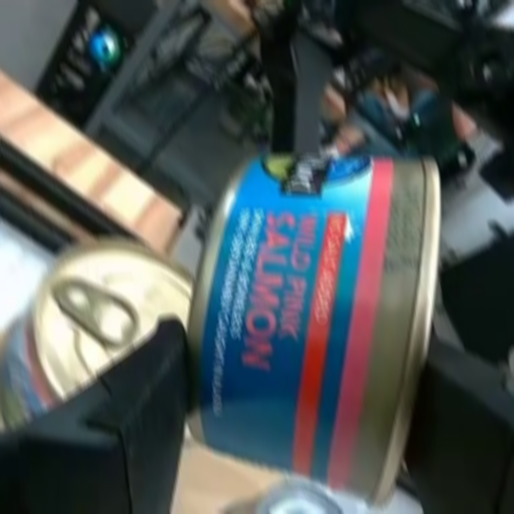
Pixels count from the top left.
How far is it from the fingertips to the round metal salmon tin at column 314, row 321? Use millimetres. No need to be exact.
28

